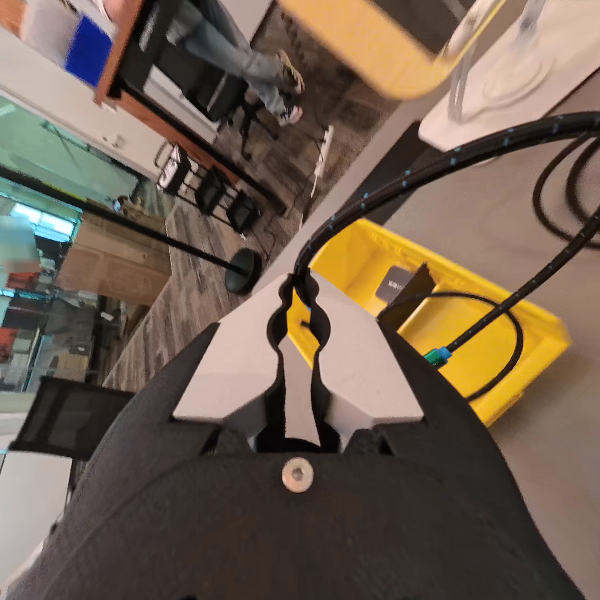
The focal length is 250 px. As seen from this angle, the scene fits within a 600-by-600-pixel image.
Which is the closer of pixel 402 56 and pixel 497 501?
pixel 497 501

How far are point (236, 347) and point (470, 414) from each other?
6.9 centimetres

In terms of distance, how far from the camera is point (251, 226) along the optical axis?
7.078 feet

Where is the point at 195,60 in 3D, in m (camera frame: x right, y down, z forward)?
(-0.837, -1.913, 2.011)

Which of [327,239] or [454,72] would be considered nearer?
[327,239]

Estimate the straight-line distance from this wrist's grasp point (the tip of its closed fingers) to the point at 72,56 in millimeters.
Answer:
1519

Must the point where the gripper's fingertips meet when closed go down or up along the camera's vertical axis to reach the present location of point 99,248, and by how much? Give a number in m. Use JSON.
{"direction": "up", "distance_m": 0.521}

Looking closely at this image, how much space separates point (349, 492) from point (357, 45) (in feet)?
1.311

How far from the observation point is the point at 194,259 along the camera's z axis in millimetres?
2807

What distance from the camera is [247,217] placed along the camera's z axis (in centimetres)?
205.0

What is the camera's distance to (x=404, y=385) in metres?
0.071

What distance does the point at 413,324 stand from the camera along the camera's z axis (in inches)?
14.91

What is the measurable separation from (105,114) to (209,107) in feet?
5.130

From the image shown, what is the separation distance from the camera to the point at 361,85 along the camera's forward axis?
1686 mm

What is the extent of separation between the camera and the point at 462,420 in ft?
0.205

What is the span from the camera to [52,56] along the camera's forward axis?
0.954m

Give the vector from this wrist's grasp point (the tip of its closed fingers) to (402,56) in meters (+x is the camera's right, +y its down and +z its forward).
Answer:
(0.112, -0.252, 0.125)

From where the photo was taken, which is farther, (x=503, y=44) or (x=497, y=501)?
(x=503, y=44)

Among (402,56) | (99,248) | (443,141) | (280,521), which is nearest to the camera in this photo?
(280,521)

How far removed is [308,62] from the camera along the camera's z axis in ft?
7.385

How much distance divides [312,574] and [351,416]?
3.2 centimetres

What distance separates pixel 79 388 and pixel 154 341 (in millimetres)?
2128

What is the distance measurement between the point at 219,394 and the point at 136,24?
1.593 m

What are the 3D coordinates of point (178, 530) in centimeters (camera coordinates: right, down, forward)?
(-2.0, 3.9, 4.2)

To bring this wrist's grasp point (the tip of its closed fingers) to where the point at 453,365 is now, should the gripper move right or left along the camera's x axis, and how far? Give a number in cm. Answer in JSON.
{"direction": "right", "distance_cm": 20.3}

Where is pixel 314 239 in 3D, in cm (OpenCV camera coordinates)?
(0.6, -2.6, 11.0)

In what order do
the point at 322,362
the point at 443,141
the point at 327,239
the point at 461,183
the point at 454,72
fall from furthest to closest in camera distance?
1. the point at 443,141
2. the point at 461,183
3. the point at 454,72
4. the point at 327,239
5. the point at 322,362
